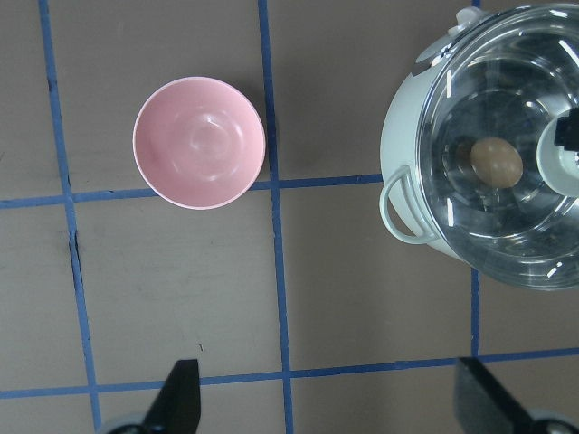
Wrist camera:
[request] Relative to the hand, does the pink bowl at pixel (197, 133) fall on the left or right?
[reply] left
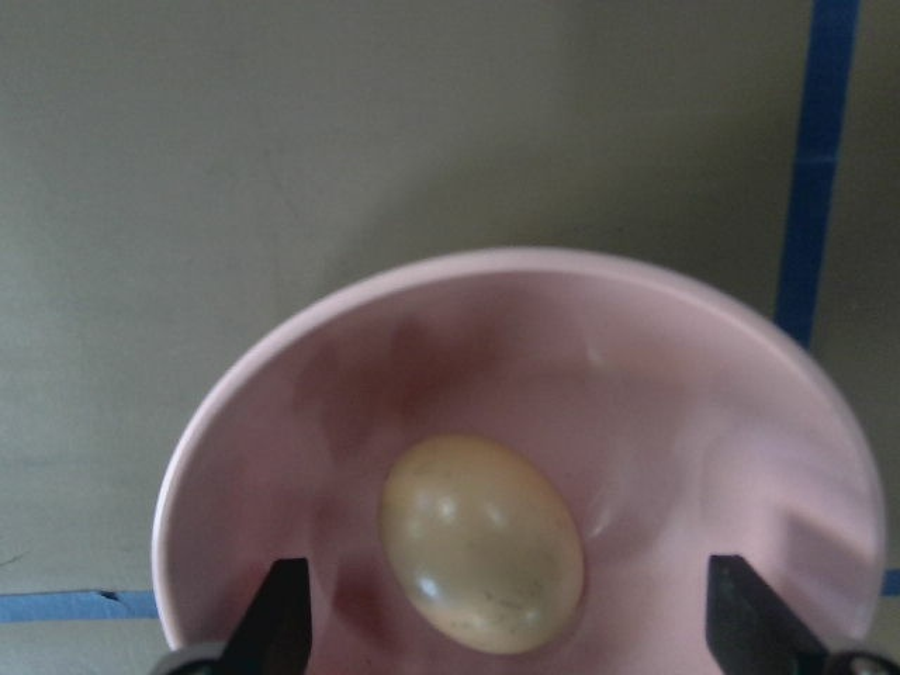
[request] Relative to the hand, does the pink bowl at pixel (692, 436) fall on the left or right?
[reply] right
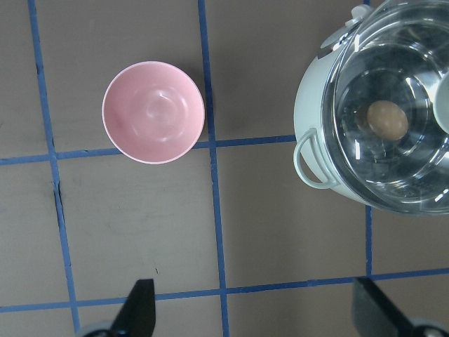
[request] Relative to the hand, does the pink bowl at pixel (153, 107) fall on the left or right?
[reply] left
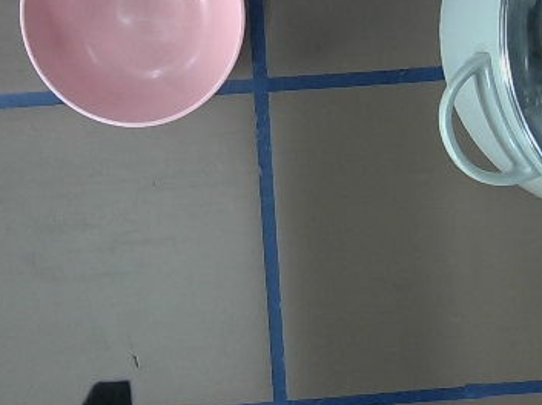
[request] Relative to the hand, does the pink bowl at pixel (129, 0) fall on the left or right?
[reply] left
